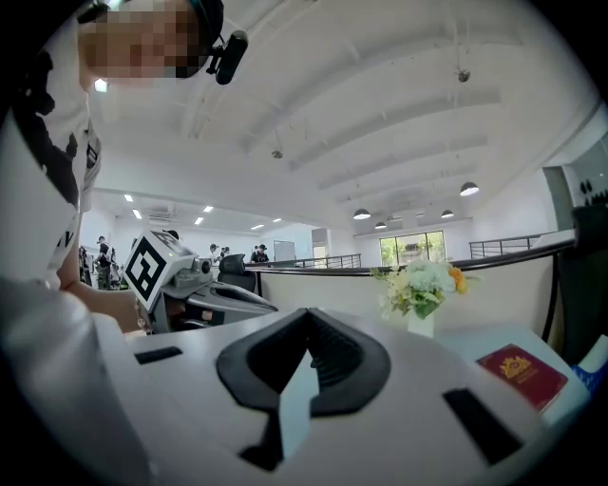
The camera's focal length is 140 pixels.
Query: Estimate the distance between the camera and pixel (291, 177). Measure in feet.
Result: ~13.0 feet
Query: Is pixel (345, 151) less than 21 feet away from where the picture was taken? Write 1 for yes and 0 for no.
Result: 1
Query: Say how far pixel (346, 164) is from pixel (401, 256). Measure in feet.
Result: ~14.0 feet
Query: Roughly how far is pixel (331, 187) from pixel (320, 224) in the actual scene (feet)?
Result: ~4.4 feet
Query: Please determine how far apart pixel (291, 177) and pixel (183, 183) are. Measure in feet.
Result: ~9.0 feet
